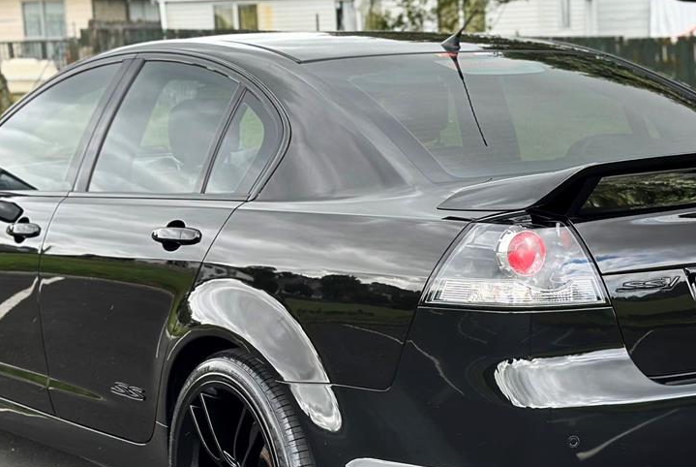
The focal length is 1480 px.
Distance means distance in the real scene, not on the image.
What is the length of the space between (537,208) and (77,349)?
1.91 metres

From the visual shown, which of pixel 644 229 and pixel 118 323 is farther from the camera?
pixel 118 323

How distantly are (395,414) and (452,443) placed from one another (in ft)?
0.58

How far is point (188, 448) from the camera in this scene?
4.26 metres

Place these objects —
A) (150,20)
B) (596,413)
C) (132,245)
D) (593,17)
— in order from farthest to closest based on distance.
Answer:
(150,20)
(593,17)
(132,245)
(596,413)

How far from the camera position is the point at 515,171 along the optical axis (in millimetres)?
4047

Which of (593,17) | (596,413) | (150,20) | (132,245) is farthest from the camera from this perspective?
(150,20)

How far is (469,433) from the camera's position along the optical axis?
340 cm

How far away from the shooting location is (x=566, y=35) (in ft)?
155

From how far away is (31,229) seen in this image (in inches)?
197

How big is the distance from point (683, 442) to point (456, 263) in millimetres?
670

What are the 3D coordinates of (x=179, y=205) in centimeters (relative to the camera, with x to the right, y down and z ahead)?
(-50, -8, 440)

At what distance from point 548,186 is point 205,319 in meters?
1.14

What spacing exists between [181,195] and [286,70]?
1.61 ft

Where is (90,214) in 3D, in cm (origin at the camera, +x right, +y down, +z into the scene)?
(-81, -6, 473)

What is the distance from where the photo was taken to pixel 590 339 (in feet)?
11.0

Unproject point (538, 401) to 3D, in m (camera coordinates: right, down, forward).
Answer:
(0.43, 0.38, 3.30)

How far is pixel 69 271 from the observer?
4.74m

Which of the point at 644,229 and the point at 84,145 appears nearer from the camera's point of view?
the point at 644,229

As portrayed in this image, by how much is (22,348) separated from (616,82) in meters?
2.18

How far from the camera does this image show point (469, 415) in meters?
3.39

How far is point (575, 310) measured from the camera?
3335 millimetres

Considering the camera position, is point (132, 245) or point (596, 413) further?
point (132, 245)
